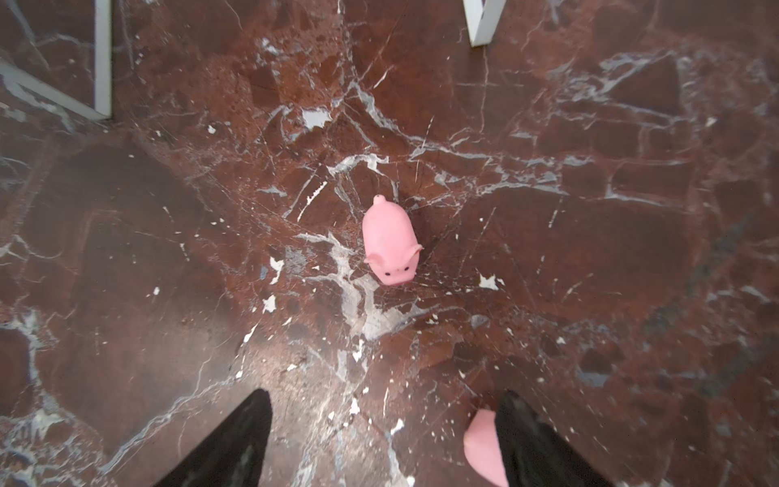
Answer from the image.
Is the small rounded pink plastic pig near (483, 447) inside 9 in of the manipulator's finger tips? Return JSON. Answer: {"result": true}
